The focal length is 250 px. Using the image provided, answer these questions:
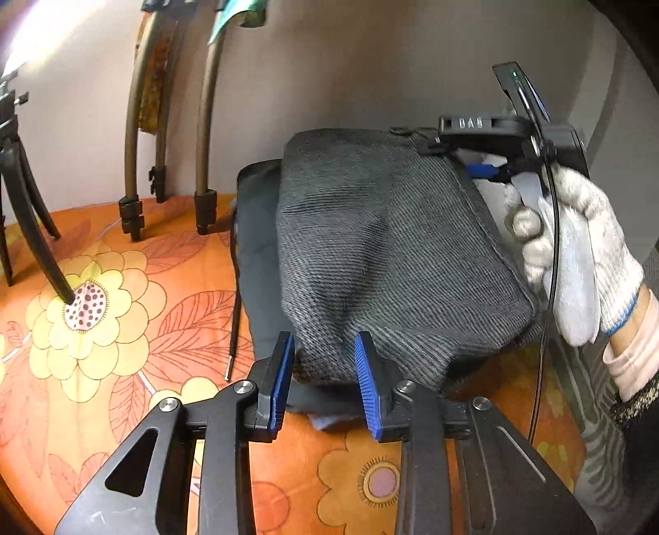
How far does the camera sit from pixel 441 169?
0.225 meters

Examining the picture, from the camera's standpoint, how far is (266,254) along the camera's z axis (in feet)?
0.668

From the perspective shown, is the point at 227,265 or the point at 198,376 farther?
the point at 227,265

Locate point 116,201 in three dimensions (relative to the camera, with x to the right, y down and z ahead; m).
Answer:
(-0.294, -0.100, 0.256)

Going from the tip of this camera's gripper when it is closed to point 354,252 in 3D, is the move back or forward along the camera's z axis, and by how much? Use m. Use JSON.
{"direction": "forward", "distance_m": 0.048}

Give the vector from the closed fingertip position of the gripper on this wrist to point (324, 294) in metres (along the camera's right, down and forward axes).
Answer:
(0.000, -0.022, 0.019)

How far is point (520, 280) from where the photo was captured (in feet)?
0.569

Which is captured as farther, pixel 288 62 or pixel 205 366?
pixel 288 62

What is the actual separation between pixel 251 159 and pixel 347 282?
254mm

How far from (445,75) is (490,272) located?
1.192ft

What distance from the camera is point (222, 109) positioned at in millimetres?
249

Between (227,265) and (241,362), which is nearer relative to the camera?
(241,362)

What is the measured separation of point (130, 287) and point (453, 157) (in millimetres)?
352

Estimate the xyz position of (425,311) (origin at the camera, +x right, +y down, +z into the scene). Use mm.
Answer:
(66, 26, 160)

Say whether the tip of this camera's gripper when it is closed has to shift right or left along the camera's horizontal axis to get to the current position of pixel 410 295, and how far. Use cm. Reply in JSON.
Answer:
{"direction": "right", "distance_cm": 5.9}

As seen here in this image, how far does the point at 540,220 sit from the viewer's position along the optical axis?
0.500 feet

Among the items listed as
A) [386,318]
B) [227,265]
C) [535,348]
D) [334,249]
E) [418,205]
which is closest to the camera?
[386,318]

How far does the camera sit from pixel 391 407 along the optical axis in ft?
0.224

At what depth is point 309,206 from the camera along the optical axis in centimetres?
21.2

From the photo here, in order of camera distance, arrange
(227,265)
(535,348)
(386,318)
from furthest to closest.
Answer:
(535,348) > (227,265) > (386,318)

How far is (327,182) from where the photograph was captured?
0.743ft

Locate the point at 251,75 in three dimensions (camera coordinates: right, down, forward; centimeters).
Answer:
(-9.0, -23.9, 23.0)

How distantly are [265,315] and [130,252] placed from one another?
182 mm

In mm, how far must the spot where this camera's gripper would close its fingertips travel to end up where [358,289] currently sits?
45

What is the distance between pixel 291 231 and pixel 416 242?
10.1 cm

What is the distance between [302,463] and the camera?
138mm

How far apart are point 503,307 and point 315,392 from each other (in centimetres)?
15.1
